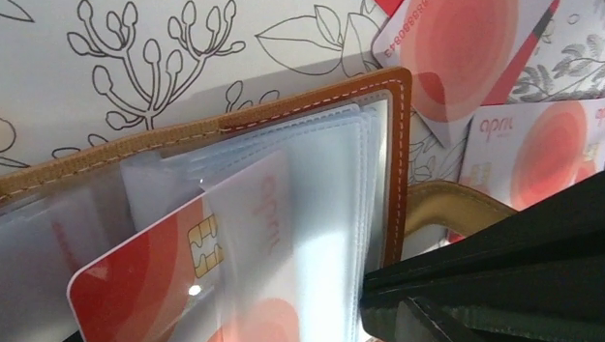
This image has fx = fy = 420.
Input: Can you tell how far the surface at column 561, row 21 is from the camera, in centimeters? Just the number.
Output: 16.6
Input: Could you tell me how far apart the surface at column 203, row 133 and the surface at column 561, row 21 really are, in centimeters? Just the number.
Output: 14.9
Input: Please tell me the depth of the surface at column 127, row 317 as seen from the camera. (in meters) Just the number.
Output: 0.070
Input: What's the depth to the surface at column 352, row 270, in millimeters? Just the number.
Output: 123
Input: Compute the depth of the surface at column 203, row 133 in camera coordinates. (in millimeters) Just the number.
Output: 92
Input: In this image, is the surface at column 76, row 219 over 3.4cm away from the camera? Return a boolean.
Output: True
